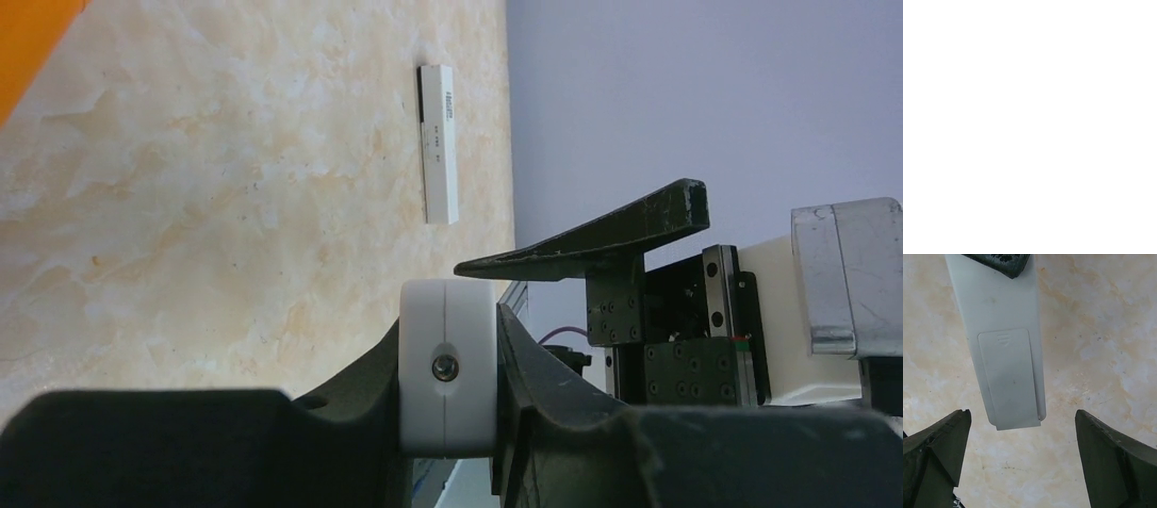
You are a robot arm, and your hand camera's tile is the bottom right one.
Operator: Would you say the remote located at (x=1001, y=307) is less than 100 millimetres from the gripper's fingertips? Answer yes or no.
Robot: yes
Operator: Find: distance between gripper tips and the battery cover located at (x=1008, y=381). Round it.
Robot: approximately 4 centimetres
